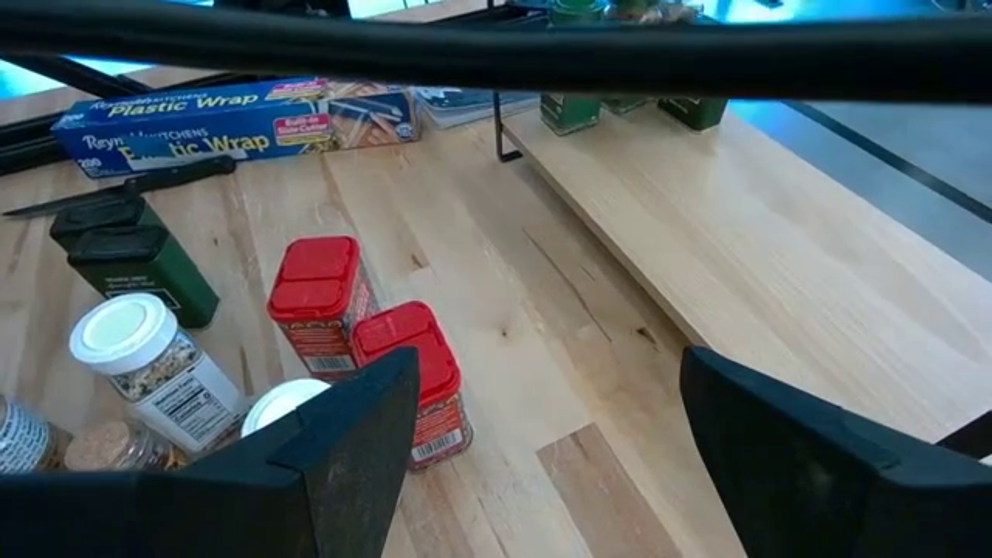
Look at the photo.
**How long does the white-lidded jar at pixel (129, 341) measure from end to end in cm? A rough figure will do.**
10

**The dark green tin at pixel (129, 258) — depth in cm? A rough figure will do.**
33

**Measure how far the white-lidded jar at pixel (129, 341) and the dark green tin at pixel (129, 258) are from each other. [cm] A rough figure will do.**
11

